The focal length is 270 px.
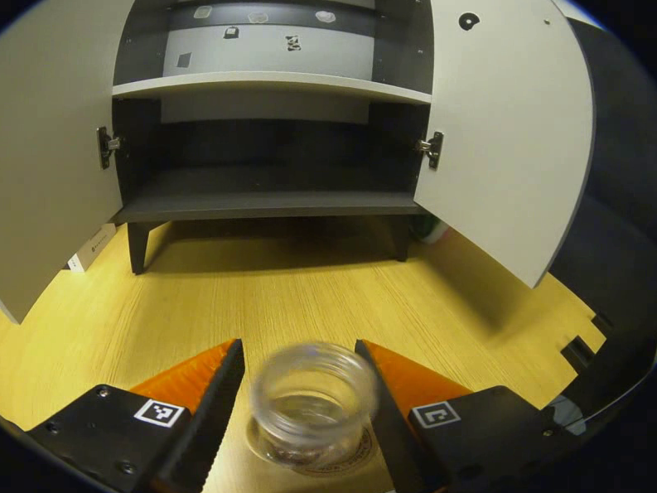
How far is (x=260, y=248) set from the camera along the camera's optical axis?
1.478ft

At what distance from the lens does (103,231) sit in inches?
15.50

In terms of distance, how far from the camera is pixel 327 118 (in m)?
0.51

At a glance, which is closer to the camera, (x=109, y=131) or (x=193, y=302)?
(x=109, y=131)

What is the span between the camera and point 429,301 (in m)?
0.38

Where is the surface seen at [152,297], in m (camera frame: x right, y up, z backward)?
(-0.249, -0.086, -0.312)

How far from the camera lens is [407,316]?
13.53 inches

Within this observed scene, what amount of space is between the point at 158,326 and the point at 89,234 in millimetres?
156

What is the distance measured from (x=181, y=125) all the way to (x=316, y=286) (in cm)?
44.7

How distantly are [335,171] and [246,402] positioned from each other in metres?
0.45

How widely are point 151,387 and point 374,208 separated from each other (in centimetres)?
33.1

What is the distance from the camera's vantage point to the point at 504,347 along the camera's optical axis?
11.58 inches

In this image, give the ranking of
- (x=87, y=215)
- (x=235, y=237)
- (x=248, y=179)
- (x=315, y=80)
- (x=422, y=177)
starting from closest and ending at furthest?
(x=87, y=215) < (x=315, y=80) < (x=422, y=177) < (x=248, y=179) < (x=235, y=237)

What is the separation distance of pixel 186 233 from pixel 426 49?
0.58 metres

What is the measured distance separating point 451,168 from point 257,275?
32.5cm

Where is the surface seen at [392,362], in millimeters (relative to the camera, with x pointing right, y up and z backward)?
(34, -69, -124)

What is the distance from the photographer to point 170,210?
287mm

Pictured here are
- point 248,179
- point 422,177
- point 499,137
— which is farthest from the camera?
point 248,179

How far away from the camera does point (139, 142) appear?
1.038 feet

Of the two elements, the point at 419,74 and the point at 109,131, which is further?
the point at 419,74

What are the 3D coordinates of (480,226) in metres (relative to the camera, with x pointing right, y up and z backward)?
(0.178, 0.024, -0.273)

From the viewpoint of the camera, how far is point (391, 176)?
17.86 inches
